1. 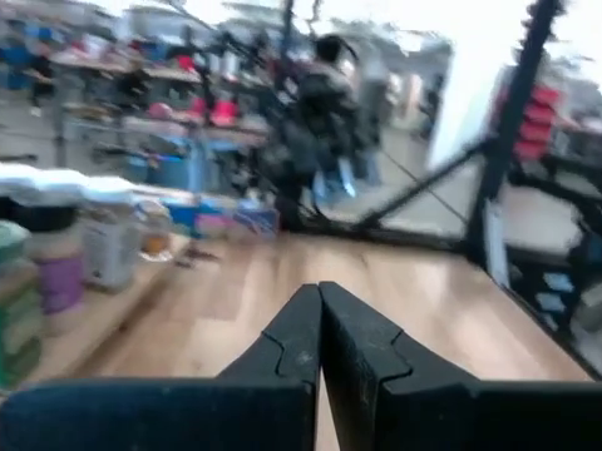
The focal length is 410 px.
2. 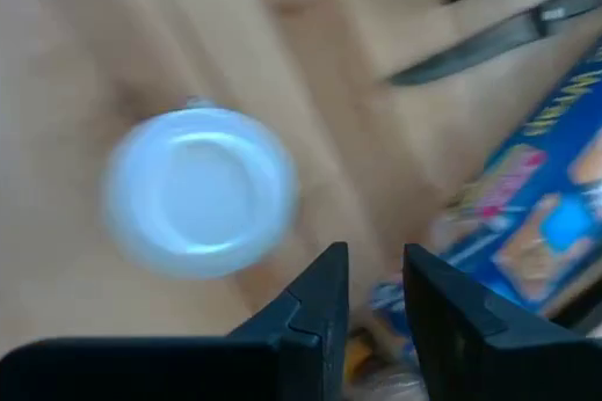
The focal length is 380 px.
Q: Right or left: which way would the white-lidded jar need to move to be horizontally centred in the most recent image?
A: Right
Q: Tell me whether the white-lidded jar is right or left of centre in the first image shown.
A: Left
